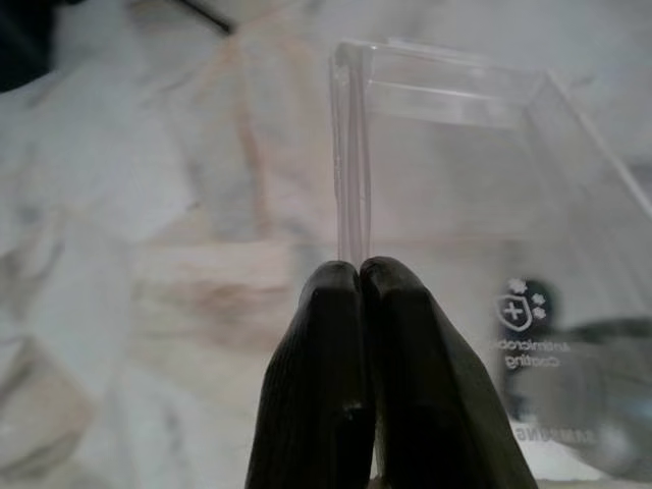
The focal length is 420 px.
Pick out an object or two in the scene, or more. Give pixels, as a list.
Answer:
- clear plastic package [458, 173]

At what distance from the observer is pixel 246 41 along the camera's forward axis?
2.721 feet

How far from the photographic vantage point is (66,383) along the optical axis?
2.707 ft

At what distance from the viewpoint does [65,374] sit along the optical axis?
82.7cm

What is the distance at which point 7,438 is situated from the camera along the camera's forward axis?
2.769ft

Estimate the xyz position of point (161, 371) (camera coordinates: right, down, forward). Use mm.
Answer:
(-318, 253, 780)

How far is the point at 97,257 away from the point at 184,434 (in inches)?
15.65

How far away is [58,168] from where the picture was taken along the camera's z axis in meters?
0.889

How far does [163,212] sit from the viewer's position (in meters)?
0.828

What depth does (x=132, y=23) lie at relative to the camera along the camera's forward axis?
0.898m

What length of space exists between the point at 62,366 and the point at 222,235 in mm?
432

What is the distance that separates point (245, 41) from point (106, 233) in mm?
485

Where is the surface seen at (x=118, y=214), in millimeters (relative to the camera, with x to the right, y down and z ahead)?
(-433, -49, 847)

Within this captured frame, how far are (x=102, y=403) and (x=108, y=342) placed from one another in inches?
4.69

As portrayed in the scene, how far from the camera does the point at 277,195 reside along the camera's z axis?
30.10 inches
